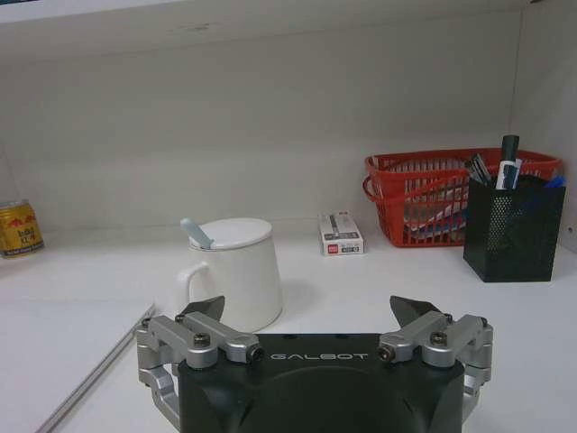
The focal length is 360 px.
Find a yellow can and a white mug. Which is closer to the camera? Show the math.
Yellow can: pixel (19, 227), depth ≈ 59.9 cm
White mug: pixel (233, 270), depth ≈ 32.9 cm
Comparison: 32.9 < 59.9
Closer: white mug
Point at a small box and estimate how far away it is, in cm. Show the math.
Location: (341, 235)
Edge pixels: (319, 235), (360, 232)
Apparent size = √((360 − 319)² + (235 − 232)²) = 41 px
Actual size ≈ 6.2 cm
Distance = focal length × actual size / apparent size = 360 × 6.2 / 41 = 54.4 cm
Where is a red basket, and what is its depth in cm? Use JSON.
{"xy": [433, 194], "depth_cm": 47.3}
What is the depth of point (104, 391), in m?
0.288
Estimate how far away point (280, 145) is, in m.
0.649
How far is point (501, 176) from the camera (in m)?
0.403
